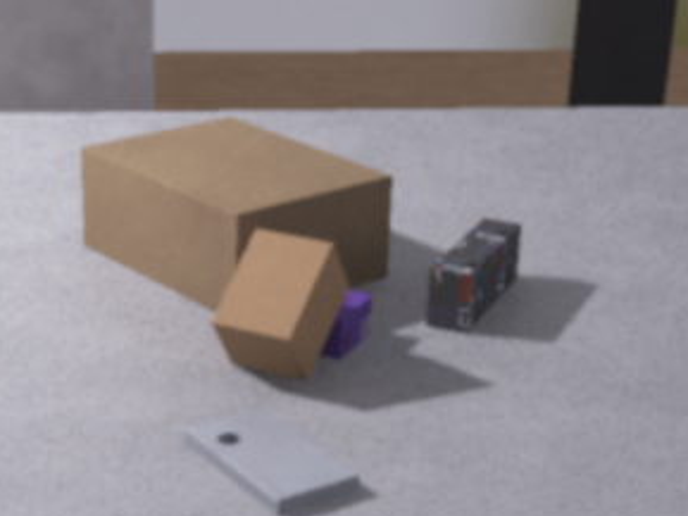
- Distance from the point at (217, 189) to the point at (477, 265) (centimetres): 18.3
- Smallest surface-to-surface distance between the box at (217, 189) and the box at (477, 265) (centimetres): 5.6
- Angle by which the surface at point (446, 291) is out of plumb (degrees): 0
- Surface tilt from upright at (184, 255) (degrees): 0
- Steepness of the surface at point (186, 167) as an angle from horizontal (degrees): 0
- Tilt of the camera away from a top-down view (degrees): 69
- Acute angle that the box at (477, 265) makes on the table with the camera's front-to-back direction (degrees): 22
